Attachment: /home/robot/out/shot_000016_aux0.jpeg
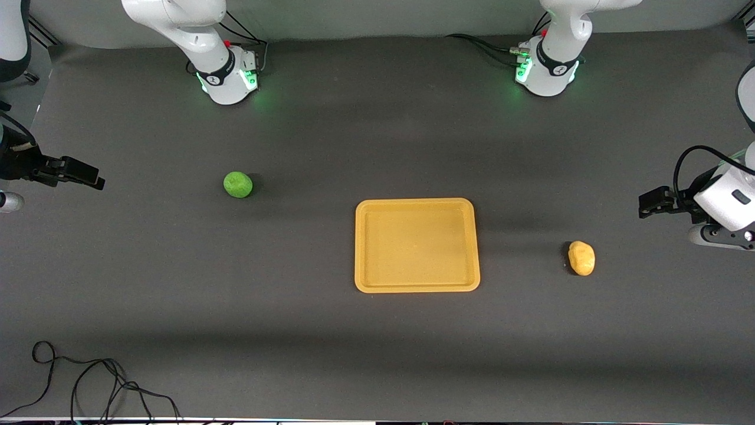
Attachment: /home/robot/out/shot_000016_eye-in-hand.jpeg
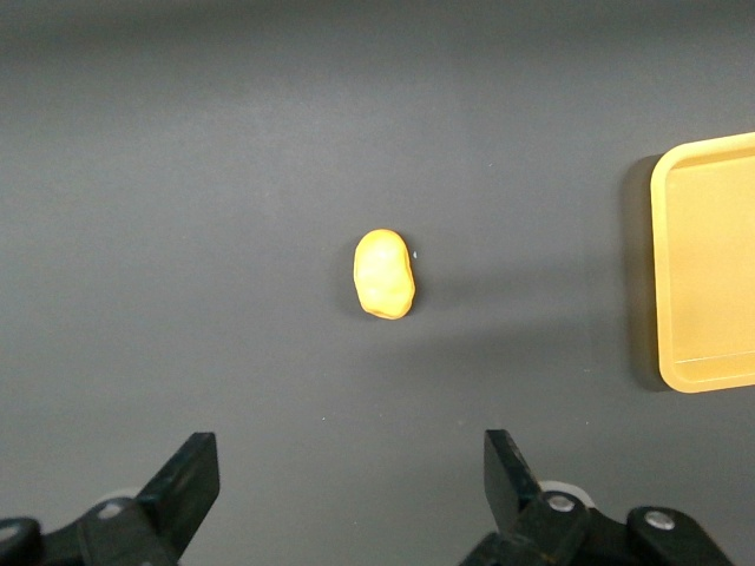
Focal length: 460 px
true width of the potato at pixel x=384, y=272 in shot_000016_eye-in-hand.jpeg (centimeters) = 6
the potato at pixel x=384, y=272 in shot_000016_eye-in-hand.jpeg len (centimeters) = 9
